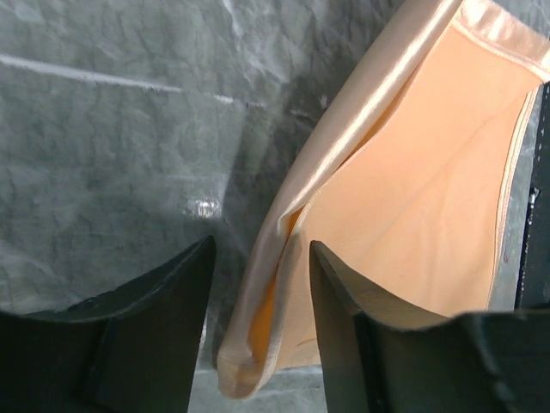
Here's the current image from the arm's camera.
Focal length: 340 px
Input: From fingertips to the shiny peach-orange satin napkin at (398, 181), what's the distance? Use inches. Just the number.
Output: 4.1
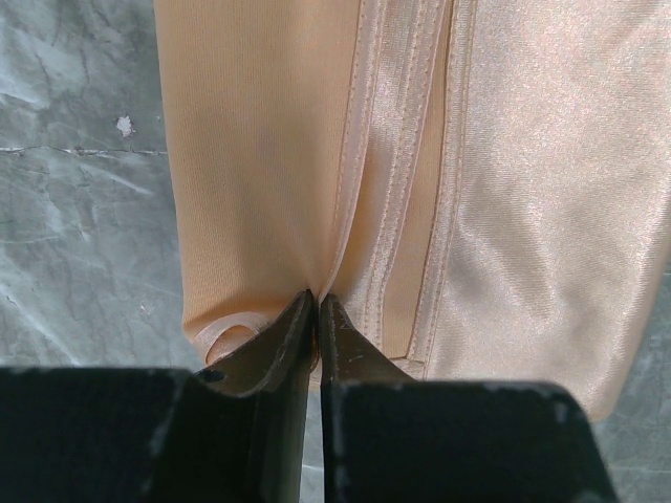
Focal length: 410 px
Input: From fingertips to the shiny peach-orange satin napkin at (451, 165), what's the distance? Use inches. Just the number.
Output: 2.6
